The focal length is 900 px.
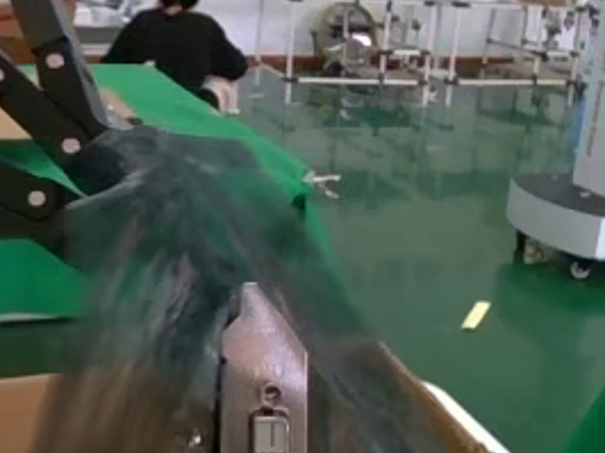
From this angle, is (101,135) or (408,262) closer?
(101,135)

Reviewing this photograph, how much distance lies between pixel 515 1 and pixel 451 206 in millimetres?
2504

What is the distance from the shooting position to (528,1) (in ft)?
18.977

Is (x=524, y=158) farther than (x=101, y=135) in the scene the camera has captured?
Yes

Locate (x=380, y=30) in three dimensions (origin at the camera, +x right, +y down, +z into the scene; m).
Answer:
(0.487, -1.239, 5.658)

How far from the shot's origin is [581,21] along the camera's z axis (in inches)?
225.75

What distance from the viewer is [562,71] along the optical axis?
576.0 centimetres

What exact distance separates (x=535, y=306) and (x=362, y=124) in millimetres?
2340

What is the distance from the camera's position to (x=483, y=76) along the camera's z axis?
605.0 centimetres

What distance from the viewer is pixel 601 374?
8.126 feet

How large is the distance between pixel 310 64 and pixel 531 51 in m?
1.391

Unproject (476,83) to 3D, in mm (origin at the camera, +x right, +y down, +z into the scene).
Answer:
(1122, -939, 5907)

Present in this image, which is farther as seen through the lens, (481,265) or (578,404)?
(481,265)

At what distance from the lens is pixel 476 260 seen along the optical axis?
3225 millimetres

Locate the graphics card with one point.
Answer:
(271, 424)

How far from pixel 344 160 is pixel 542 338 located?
181.4 centimetres

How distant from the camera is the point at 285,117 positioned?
5.052 meters

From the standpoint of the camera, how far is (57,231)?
221 mm
